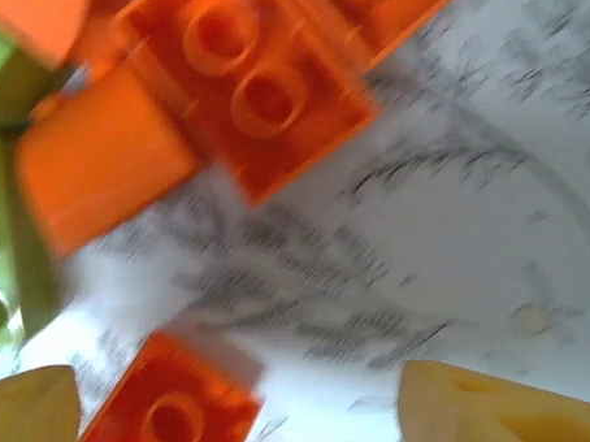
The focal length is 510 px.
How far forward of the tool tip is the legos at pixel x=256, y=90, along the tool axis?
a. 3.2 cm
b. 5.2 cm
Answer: a
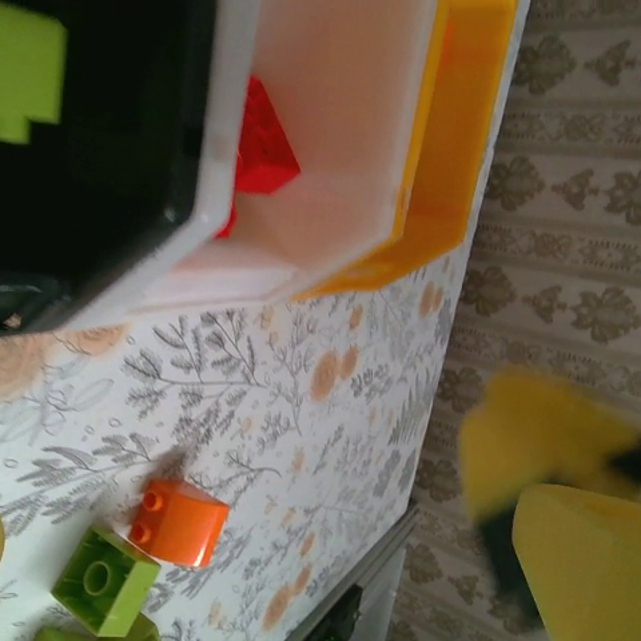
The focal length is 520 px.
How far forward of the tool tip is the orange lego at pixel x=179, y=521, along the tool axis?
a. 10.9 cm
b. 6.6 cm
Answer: a
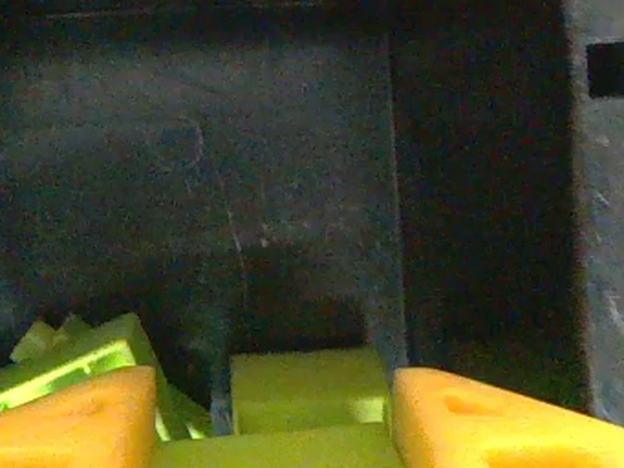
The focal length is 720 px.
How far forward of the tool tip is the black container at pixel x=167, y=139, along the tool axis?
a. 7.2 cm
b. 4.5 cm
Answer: a
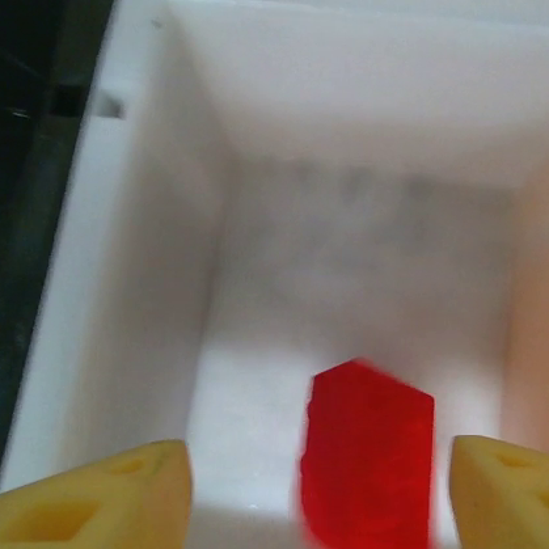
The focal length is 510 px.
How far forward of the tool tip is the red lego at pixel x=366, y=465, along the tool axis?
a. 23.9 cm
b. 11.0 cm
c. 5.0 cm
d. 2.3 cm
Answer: d
